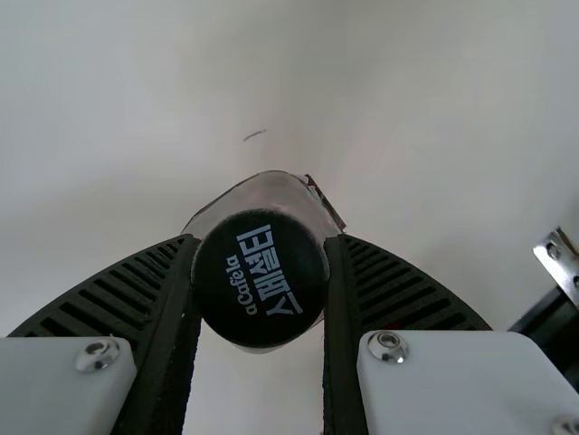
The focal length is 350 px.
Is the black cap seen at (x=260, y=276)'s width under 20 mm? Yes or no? no
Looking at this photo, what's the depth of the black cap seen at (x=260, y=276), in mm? The camera is 101 mm from the black cap seen at (x=260, y=276).
